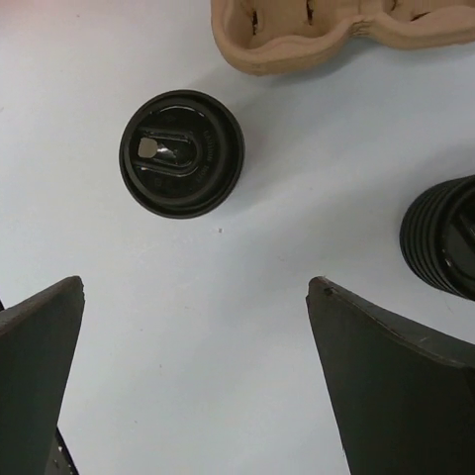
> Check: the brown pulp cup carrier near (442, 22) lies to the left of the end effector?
No.
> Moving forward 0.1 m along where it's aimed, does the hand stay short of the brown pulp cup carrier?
Yes.
